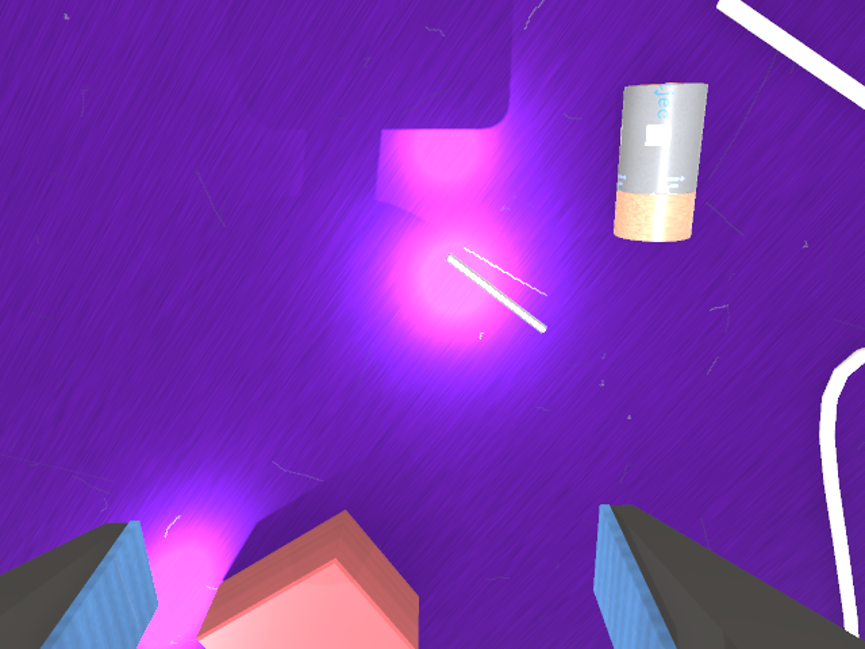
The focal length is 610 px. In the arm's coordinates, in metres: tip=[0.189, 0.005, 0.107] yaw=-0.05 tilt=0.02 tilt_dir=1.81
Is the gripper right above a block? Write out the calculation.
Block: at (315, 596)
Going straight down, the gripper lands at: (405, 294)
Gap right in the image ~ -0.039 m
Gap up in the image ~ -0.114 m
Image right, in the arm's axes = (cos(yaw), sin(yaw)) = (cos(-0.05), sin(-0.05)) = (0.999, -0.050)
Image up, in the arm's axes = (-sin(yaw), cos(yaw)) = (0.050, 0.999)
Move = gap right * image right + gap up * image up = -0.039 * (0.999, -0.050) + (-0.114) * (0.050, 0.999) = (-0.045, -0.112) m
New position = tip + move = (0.189, 0.005) + (-0.045, -0.112) = (0.144, -0.107) m
Length of the move = sqrt((-0.045)**2 + (-0.112)**2) = 0.121 m
Lined up (within 0.02 m)? 0.121 >= 0.02, so no
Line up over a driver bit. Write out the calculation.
Driver bit: at (496, 292)
Going straight down, the gripper lands at: (405, 294)
Gap right in the image ~ 0.036 m
Gap up in the image ~ 0.001 m
Image right, in the arm's axes = (cos(yaw), sin(yaw)) = (cos(-0.05), sin(-0.05)) = (0.999, -0.050)
Image up, in the arm's axes = (-sin(yaw), cos(yaw)) = (0.050, 0.999)
Move = gap right * image right + gap up * image up = 0.036 * (0.999, -0.050) + 0.001 * (0.050, 0.999) = (0.036, -0.001) m
New position = tip + move = (0.189, 0.005) + (0.036, -0.001) = (0.225, 0.004) m
Length of the move = sqrt(0.036**2 + (-0.001)**2) = 0.036 m
Lined up already (within 0.02 m)? 0.036 >= 0.02, so no
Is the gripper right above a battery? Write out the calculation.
Battery: at (658, 161)
Going straight down, the gripper lands at: (405, 294)
Gap right in the image ~ 0.086 m
Gap up in the image ~ 0.049 m
Image right, in the arm's axes = (cos(yaw), sin(yaw)) = (cos(-0.05), sin(-0.05)) = (0.999, -0.050)
Image up, in the arm's axes = (-sin(yaw), cos(yaw)) = (0.050, 0.999)
Move = gap right * image right + gap up * image up = 0.086 * (0.999, -0.050) + 0.049 * (0.050, 0.999) = (0.088, 0.045) m
New position = tip + move = (0.189, 0.005) + (0.088, 0.045) = (0.277, 0.050) m
Length of the move = sqrt(0.088**2 + 0.045**2) = 0.099 m
Lined up (within 0.02 m)? 0.099 >= 0.02, so no
